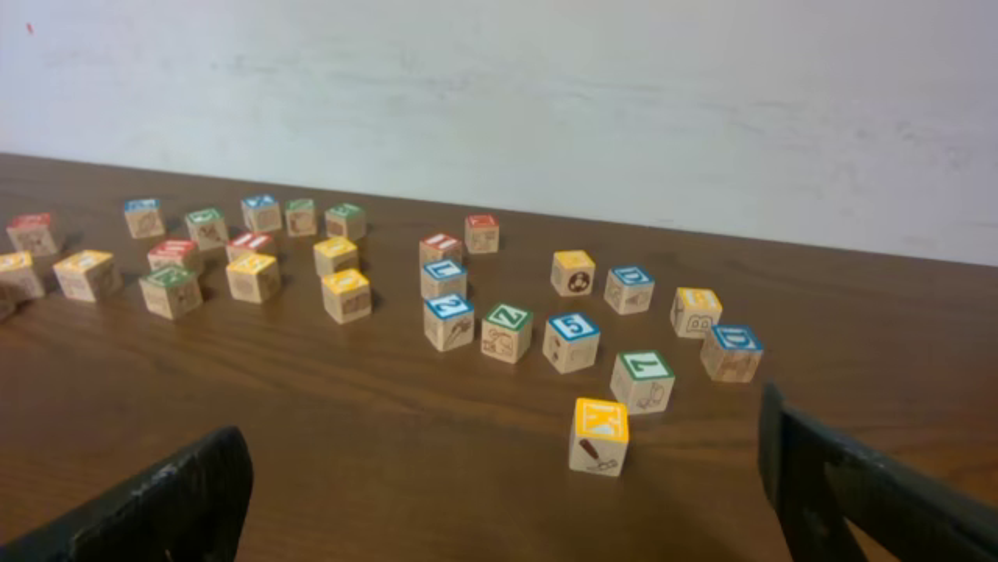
the yellow block at (601, 416) distance to camera - 29.5 centimetres.
